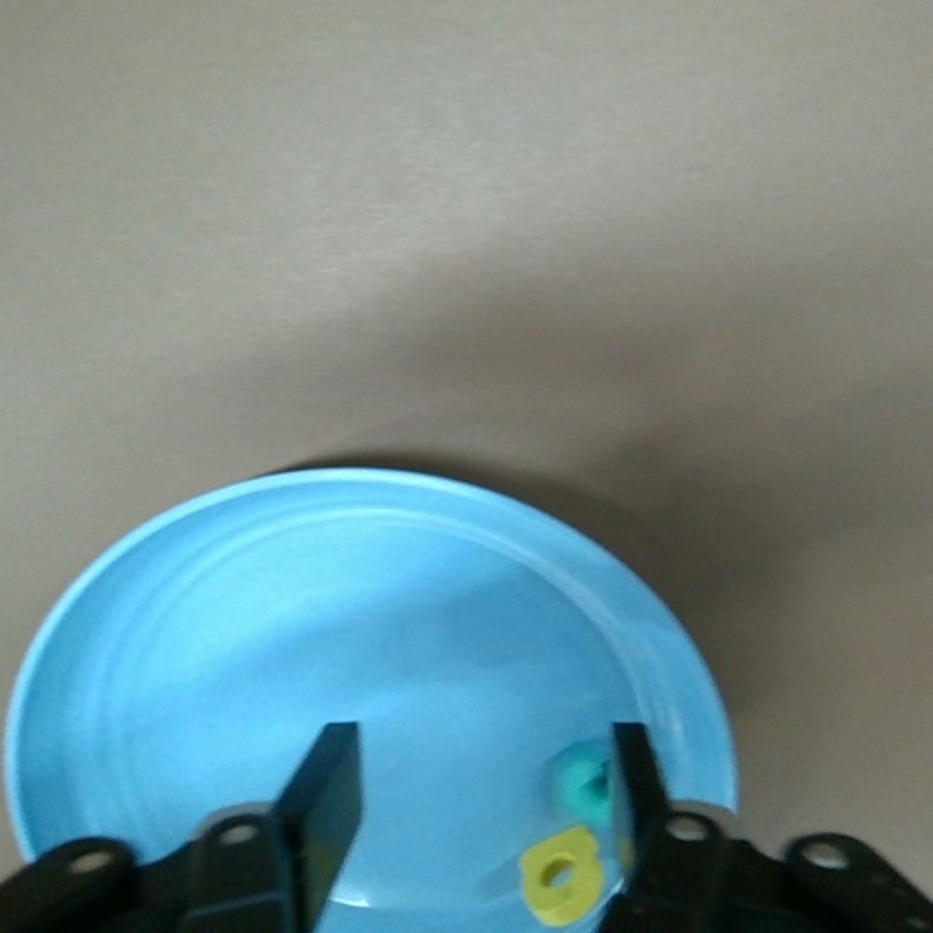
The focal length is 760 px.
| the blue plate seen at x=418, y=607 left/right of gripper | left |
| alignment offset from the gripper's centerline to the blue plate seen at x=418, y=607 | left: 2.1 centimeters; up: 2.1 centimeters |
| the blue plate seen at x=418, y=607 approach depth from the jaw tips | 4.8 centimeters |
